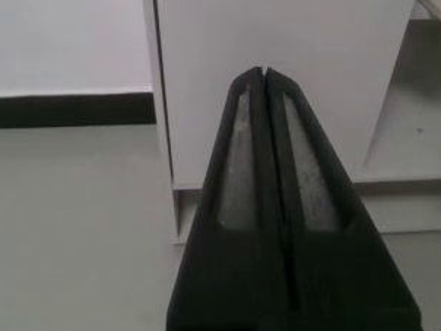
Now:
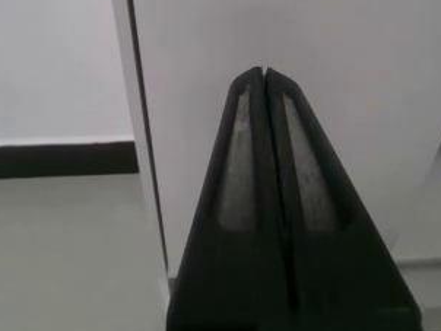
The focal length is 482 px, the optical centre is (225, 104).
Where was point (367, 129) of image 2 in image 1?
[336, 43]
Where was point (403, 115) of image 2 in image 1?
[365, 32]
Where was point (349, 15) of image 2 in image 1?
out of view
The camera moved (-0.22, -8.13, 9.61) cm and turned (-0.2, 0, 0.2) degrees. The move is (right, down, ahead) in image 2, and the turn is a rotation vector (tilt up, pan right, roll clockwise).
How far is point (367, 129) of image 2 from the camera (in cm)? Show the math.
In image 1: (336, 43)
Lens distortion: small
Without the rotation = (336, 43) rotated by (0.2, 0, -0.2) degrees = (336, 41)
Parallax in y = 41 - 129 = -88 px
Pixels from centre = 41 - 104 = -63 px
Depth = (focal length · move down - pixels from centre · move ahead) / parallax = (482 · (-8.13) - (-63) · 9.61) / (-88) = (-3918.66 - (-605.43)) / (-88) = -3313.23 / (-88) = 37.7 cm
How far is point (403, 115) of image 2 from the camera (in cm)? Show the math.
In image 1: (365, 32)
Lens distortion: small
Without the rotation = (365, 32) rotated by (0.2, 0, -0.2) degrees = (365, 30)
Parallax in y = 30 - 115 = -85 px
Pixels from centre = 30 - 104 = -74 px
Depth = (focal length · move down - pixels from centre · move ahead) / parallax = (482 · (-8.13) - (-74) · 9.61) / (-85) = (-3918.66 - (-711.14)) / (-85) = -3207.52 / (-85) = 37.7 cm
